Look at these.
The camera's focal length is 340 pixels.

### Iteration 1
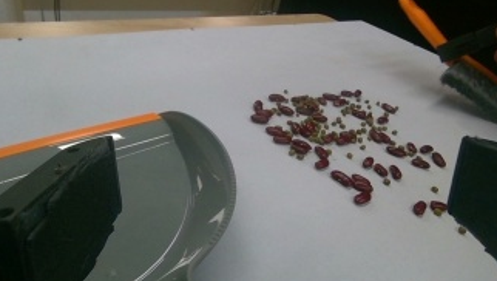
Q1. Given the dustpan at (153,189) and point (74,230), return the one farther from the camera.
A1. the dustpan at (153,189)

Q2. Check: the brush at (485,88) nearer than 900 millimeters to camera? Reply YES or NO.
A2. YES

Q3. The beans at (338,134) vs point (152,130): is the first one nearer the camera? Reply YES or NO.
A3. NO

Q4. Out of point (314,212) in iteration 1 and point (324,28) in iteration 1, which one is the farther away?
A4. point (324,28) in iteration 1


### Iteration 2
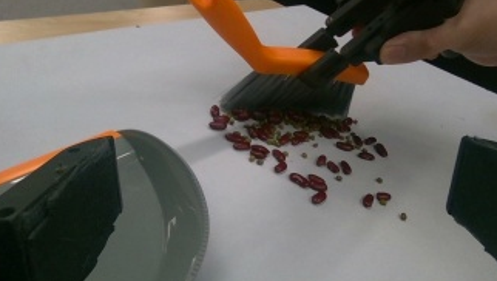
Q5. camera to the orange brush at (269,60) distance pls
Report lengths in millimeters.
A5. 275 millimeters

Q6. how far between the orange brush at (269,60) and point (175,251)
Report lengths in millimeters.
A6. 165 millimeters

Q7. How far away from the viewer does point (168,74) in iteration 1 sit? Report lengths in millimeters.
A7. 334 millimeters


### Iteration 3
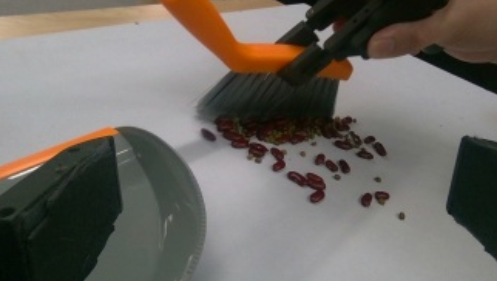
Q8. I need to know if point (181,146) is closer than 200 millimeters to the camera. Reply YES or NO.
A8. NO

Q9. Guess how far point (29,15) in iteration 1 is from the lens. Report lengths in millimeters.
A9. 1298 millimeters

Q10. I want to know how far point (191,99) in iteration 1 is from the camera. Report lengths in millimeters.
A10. 304 millimeters

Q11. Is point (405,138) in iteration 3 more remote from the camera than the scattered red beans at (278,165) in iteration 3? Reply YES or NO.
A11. YES

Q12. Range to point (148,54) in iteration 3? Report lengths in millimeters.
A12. 378 millimeters

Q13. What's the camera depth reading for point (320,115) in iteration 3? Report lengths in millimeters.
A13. 344 millimeters

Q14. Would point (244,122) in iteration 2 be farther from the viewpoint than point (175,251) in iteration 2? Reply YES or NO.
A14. YES

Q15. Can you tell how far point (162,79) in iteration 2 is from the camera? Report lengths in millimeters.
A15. 350 millimeters

